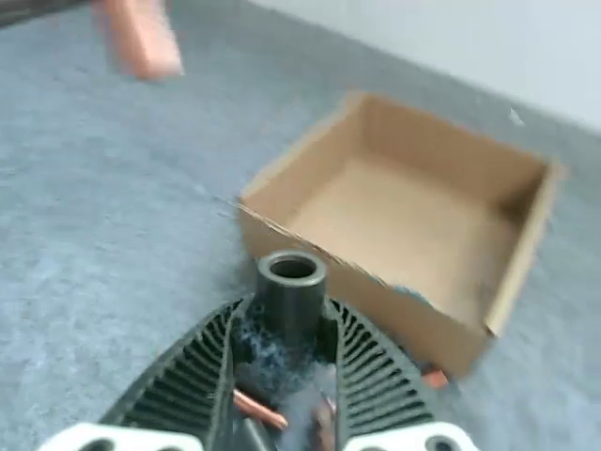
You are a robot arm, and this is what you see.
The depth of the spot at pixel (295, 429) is 21 cm.
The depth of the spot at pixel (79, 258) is 28 cm.
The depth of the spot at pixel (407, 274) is 28 cm.
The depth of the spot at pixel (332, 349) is 11 cm.
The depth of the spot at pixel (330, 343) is 11 cm.
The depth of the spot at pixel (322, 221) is 31 cm.
